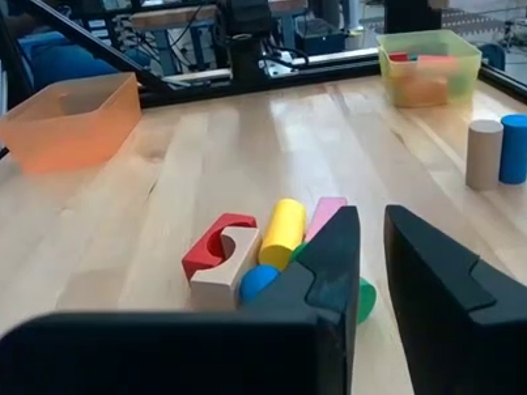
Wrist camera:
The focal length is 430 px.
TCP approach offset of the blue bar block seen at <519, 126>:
26.9 centimetres
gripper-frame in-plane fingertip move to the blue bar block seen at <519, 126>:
16.1 centimetres to the right / 5.0 centimetres down
